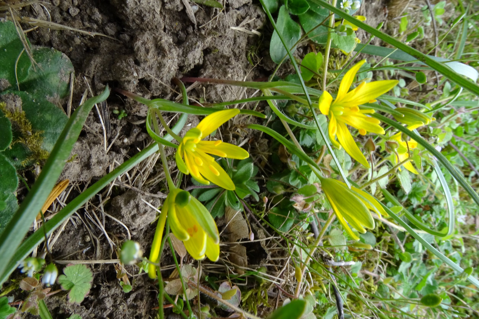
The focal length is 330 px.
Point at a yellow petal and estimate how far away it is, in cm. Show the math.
Pixel: (157, 241)
Opposite edges: (150, 277), (167, 197)
Size in pixels = √((167 − 150)² + (277 − 197)²) = 82 px
Actual size ≈ 1.9 cm
Depth = focal length × actual size / size in pixels = 330 × 1.9 / 82 = 7.6 cm
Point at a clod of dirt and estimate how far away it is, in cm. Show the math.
Pixel: (134, 210)
Opposite edges: (111, 204), (155, 215)
Size in pixels = √((155 − 111)² + (215 − 204)²) = 45 px
Actual size ≈ 1.4 cm
Depth = focal length × actual size / size in pixels = 330 × 1.4 / 45 = 10.3 cm
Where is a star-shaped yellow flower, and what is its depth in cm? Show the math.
Pixel: (353, 111)
Opposite edges: (344, 149), (365, 60)
Size in pixels = √((365 − 344)² + (149 − 60)²) = 91 px
Actual size ≈ 2.5 cm
Depth = focal length × actual size / size in pixels = 330 × 2.5 / 91 = 9.1 cm
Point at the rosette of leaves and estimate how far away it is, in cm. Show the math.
Pixel: (230, 196)
Opposite edges: (205, 206), (257, 168)
Size in pixels = √((257 − 205)² + (206 − 168)²) = 64 px
Actual size ≈ 2.2 cm
Depth = focal length × actual size / size in pixels = 330 × 2.2 / 64 = 11.3 cm
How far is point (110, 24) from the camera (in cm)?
9.6
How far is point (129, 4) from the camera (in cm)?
9.3
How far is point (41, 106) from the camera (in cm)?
8.7
